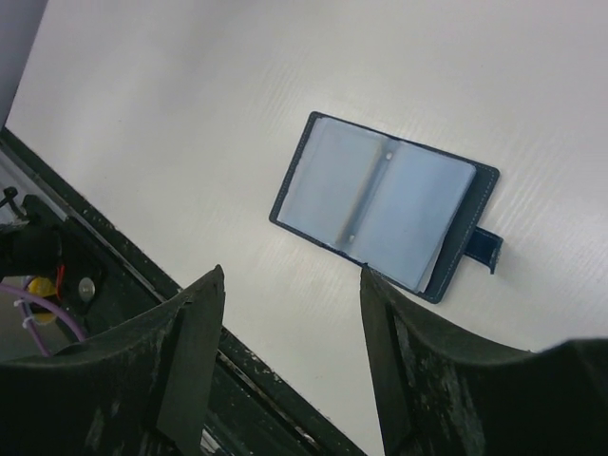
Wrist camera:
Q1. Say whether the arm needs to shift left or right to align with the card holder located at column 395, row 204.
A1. right

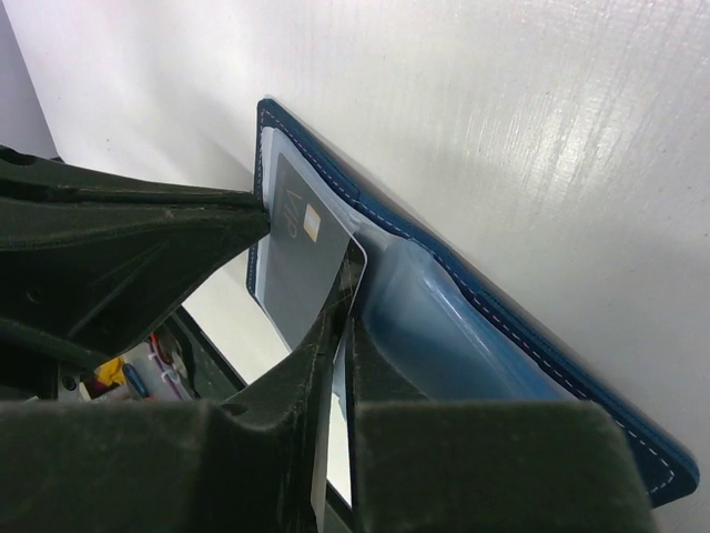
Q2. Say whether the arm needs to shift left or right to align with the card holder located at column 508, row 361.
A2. right

